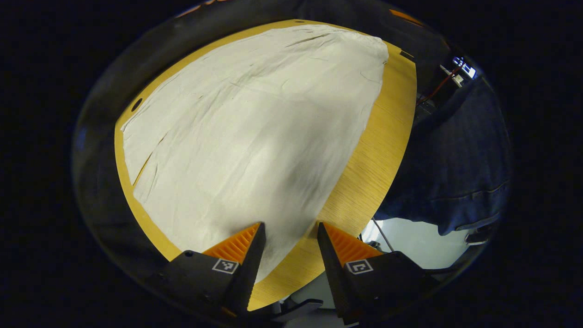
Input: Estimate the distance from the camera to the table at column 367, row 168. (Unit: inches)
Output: 6.2 inches
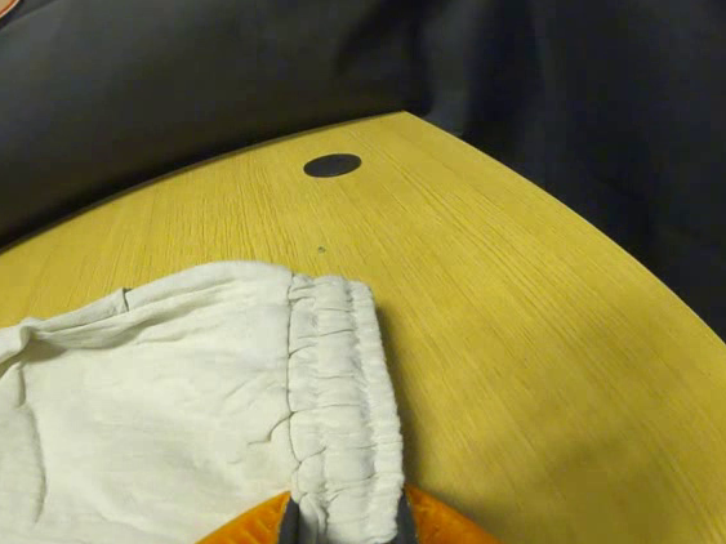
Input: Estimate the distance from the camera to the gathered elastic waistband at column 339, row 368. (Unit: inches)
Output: 6.1 inches
